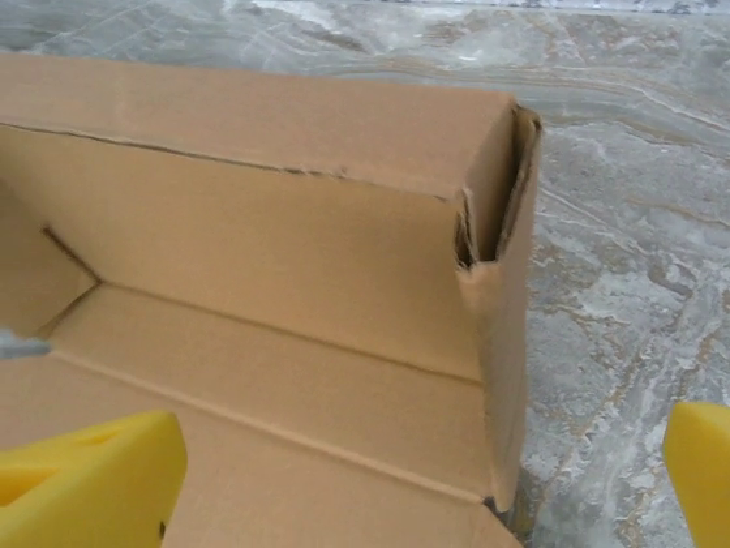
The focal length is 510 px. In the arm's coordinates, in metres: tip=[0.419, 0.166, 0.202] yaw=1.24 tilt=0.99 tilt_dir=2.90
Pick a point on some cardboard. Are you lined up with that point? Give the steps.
Cardboard: pixel (303, 351)
Going straight down, the gripper lands at: (474, 495)
Offset right in the picture ≈ -0.087 m
Offset up in the picture ≈ 0.072 m
Picture right, in the arm's axes = (cos(yaw), sin(yaw)) = (cos(1.24), sin(1.24)) = (0.325, 0.946)
Picture up, in the arm's axes = (-sin(yaw), cos(yaw)) = (-0.946, 0.325)
Move = offset right × picture right + offset up × picture up = -0.087 × (0.325, 0.946) + 0.072 × (-0.946, 0.325) = (-0.096, -0.059) m
New position = tip + move = (0.419, 0.166) + (-0.096, -0.059) = (0.323, 0.107) m
Distance to move = √((-0.096)² + (-0.059)²) = 0.113 m
Lined up (within 0.02 m)? 0.113 ≥ 0.02, so no
